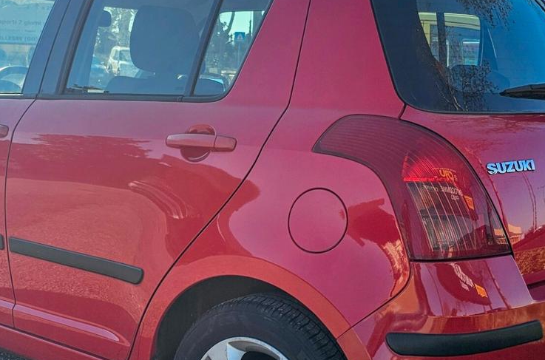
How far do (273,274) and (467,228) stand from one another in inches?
21.8

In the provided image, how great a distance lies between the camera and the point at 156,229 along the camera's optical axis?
272cm

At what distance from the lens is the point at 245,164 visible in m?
2.54

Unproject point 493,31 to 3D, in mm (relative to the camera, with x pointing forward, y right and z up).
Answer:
(2792, 718, 483)

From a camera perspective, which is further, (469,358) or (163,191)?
(163,191)

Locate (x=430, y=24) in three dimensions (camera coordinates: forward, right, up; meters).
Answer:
(2.58, 0.48, 0.47)

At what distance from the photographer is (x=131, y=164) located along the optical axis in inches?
110

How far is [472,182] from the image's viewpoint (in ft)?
7.58

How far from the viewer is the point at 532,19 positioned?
2941 mm

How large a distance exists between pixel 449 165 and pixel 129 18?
4.75ft

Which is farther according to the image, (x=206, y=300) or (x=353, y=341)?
(x=206, y=300)

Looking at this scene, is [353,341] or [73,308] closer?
[353,341]

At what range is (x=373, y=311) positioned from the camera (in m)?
2.24

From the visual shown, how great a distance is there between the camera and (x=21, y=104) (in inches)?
128

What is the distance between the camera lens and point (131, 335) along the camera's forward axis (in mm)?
2843

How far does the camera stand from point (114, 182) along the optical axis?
112 inches

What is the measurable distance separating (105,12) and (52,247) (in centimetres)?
92

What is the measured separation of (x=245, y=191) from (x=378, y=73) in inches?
20.5

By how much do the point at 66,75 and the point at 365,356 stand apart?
64.8 inches

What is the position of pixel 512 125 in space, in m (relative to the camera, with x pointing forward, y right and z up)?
(2.53, 0.71, 0.16)

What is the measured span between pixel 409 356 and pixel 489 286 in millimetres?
289
